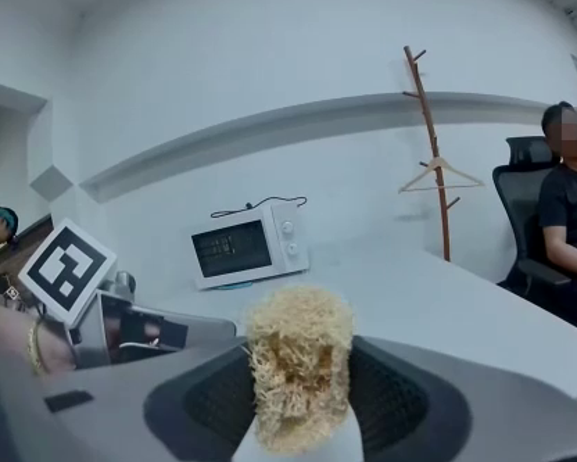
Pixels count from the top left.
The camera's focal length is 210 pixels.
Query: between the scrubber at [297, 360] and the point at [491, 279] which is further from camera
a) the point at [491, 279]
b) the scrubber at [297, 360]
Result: a
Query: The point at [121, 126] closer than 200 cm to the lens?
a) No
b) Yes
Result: b
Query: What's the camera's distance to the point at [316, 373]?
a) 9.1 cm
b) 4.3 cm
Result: a
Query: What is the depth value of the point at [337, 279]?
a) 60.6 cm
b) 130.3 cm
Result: a
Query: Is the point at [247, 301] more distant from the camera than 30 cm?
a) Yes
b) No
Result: a
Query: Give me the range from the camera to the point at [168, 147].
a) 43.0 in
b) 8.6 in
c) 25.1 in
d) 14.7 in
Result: a
